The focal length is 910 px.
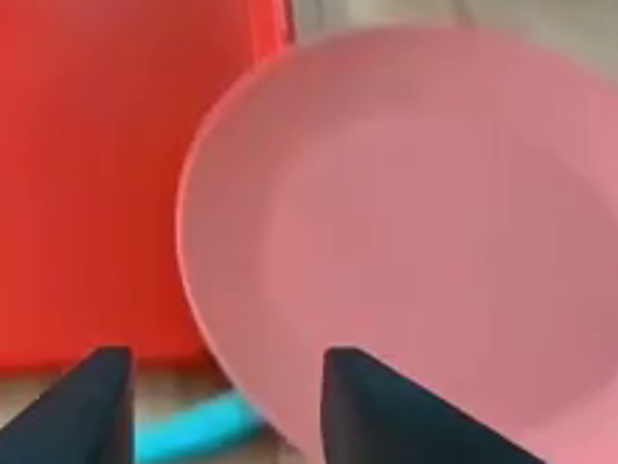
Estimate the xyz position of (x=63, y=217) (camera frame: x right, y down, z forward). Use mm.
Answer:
(-125, -7, 448)

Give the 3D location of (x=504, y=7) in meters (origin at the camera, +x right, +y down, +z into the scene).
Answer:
(0.105, -0.125, 0.529)

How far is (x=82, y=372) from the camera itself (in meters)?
0.09

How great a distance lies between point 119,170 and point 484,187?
18.2 centimetres

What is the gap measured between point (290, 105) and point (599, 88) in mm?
155

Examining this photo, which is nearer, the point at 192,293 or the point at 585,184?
the point at 192,293

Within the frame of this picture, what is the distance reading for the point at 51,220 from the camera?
447mm

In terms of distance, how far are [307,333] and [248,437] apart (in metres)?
0.05

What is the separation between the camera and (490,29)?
0.52 metres

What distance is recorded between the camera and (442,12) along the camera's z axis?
0.53 m

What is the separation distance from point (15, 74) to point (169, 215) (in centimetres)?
13.7

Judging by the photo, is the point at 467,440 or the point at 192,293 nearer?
the point at 467,440

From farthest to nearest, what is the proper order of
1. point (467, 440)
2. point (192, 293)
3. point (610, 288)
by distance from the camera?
point (610, 288) → point (192, 293) → point (467, 440)

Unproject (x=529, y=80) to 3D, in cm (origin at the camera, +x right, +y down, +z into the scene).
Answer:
(10.8, -7.6, 48.0)

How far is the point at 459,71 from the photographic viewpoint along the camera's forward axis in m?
0.48

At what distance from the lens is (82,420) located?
0.08 metres

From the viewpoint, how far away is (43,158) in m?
0.47

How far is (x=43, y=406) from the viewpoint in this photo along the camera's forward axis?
0.08 m

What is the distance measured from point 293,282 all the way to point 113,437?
1.083ft

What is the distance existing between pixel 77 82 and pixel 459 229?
22.0 centimetres

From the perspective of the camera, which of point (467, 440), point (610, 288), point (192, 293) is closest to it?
point (467, 440)

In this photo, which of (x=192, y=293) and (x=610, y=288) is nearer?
(x=192, y=293)

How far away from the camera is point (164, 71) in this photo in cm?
50.0
